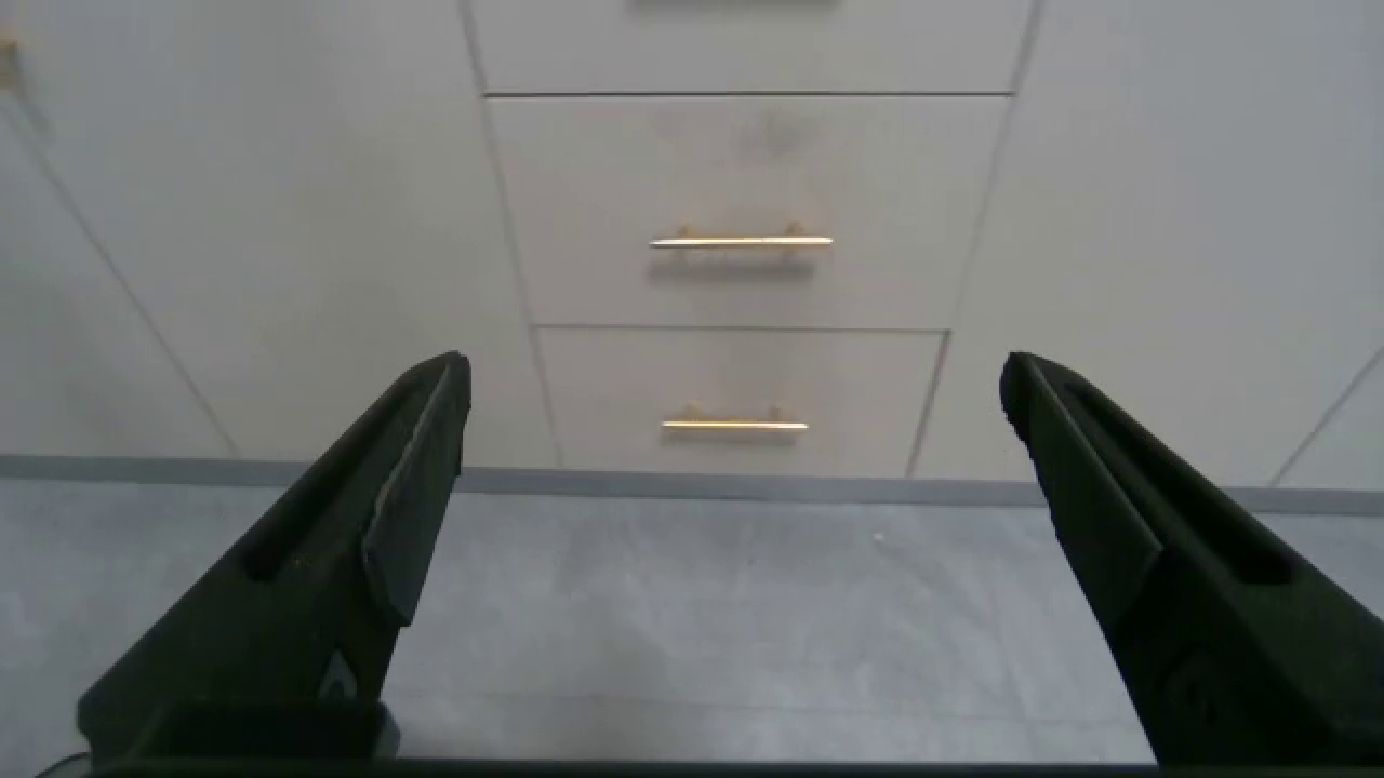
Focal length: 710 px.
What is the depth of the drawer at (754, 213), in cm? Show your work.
Actual span ≈ 37.9 cm
Opposite edges: (511, 213), (978, 213)
Apparent span = 978 - 511 = 467 px
Distance from the camera = focal length · actual span / apparent span = 710 · 37.9 / 467 = 57.6 cm
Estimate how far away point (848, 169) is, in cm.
54.5
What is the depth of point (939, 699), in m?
0.698
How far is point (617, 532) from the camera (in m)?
0.856
